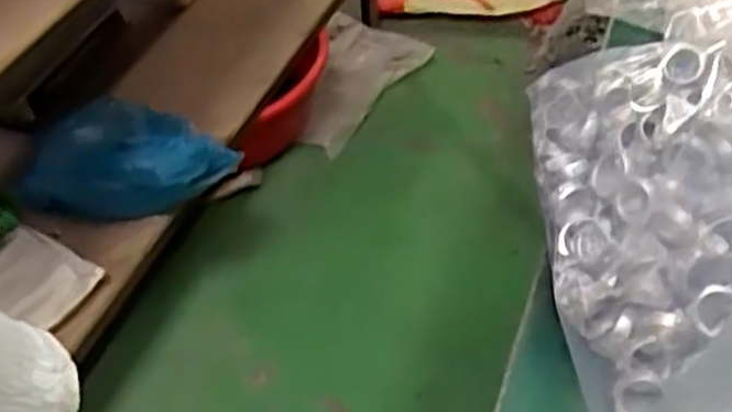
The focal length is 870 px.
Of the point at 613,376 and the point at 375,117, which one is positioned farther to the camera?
the point at 375,117

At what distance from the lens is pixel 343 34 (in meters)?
1.675

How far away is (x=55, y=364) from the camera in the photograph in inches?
13.44

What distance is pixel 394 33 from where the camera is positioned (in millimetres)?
1709

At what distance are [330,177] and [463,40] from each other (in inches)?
16.58

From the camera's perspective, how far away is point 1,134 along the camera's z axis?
1.314 m

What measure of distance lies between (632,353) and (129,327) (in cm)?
103.6

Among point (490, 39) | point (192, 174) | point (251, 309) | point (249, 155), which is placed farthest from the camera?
point (490, 39)

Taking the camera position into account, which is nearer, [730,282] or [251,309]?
[730,282]

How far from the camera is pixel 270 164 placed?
154.5 centimetres

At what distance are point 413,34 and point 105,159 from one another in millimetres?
789

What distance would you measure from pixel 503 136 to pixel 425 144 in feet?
0.470

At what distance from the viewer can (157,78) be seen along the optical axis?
1.415 metres

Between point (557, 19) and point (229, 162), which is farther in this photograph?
point (557, 19)

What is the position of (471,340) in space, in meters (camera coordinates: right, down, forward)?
(0.154, 0.196, 1.265)

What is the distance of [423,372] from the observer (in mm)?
1250

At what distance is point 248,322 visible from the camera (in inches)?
52.60

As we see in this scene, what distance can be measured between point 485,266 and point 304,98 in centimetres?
41.1

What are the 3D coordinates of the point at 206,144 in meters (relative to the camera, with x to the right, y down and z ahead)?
(-0.221, -0.084, 1.206)

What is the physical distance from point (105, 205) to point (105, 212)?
13mm

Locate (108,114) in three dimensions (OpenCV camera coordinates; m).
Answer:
(-0.369, -0.131, 1.247)

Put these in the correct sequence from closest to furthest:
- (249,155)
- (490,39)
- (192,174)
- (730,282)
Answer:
(730,282) < (192,174) < (249,155) < (490,39)

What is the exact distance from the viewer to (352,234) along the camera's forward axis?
4.658ft
